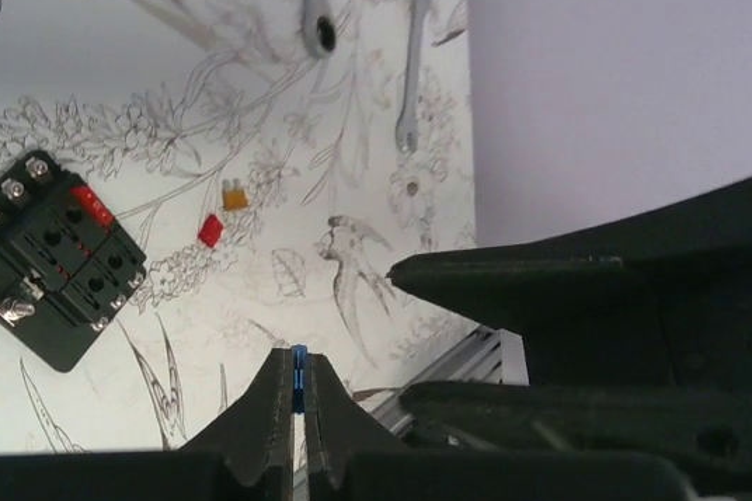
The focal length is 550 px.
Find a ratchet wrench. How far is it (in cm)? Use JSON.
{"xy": [407, 125], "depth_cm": 53.4}
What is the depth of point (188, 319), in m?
0.33
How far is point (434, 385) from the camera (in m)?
0.15
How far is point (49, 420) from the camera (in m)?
0.27
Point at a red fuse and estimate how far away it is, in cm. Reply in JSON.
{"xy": [86, 197], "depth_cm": 24.4}
